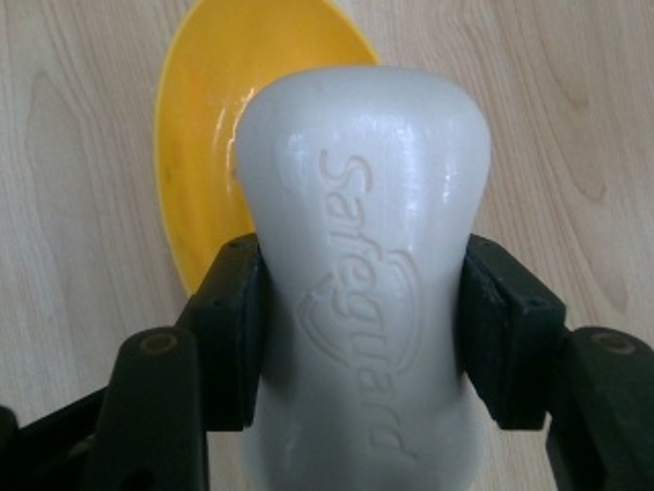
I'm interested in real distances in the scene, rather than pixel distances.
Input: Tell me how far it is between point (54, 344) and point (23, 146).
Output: 8.1 cm
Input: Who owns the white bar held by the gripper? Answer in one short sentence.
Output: The photo can't show who owns the white bar.
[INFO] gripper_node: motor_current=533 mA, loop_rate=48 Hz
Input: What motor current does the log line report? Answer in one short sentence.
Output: The log line reports a motor current of 533 mA.
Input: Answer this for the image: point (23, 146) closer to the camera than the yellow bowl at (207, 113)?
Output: no
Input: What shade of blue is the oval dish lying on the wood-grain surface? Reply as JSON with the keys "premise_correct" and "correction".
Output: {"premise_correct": false, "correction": "The dish is yellow, not blue."}
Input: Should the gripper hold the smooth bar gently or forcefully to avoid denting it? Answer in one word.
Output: Gently
